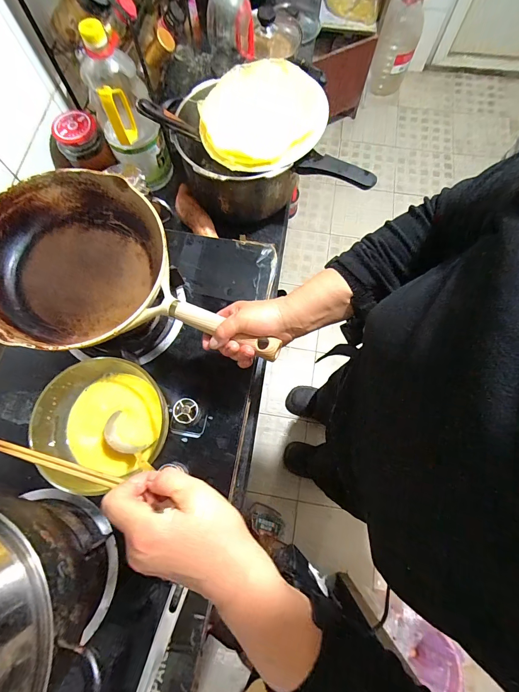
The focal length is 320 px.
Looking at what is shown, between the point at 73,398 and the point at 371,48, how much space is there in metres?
1.71

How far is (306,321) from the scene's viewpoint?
1.290 ft

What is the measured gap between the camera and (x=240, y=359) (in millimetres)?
420

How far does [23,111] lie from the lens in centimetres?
63.1

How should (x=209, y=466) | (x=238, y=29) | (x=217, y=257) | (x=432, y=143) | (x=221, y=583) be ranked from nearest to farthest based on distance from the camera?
1. (x=221, y=583)
2. (x=209, y=466)
3. (x=217, y=257)
4. (x=238, y=29)
5. (x=432, y=143)

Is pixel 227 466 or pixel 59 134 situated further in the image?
pixel 59 134

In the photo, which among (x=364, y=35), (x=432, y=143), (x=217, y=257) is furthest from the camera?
(x=432, y=143)

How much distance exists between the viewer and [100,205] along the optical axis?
0.51m

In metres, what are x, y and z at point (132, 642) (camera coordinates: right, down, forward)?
(-0.172, 0.403, 0.439)

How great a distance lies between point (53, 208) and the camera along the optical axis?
500 mm

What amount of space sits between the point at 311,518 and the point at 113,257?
3.732 ft

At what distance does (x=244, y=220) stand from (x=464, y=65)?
1.91 m

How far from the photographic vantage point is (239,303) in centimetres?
42.0

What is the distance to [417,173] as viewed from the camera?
1.56m

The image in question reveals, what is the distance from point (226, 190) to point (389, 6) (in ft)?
4.89

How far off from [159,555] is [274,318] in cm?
25.9

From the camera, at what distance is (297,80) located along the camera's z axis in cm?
59.6

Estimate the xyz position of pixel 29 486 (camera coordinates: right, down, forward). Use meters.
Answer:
(-0.338, 0.206, 0.475)

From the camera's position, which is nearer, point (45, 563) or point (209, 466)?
point (45, 563)

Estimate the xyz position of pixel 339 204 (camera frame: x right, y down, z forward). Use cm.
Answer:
(37.5, -66.0, 150.8)

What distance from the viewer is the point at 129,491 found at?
10.01 inches

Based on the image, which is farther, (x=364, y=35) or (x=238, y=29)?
(x=364, y=35)

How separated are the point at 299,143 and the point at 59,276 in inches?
17.83
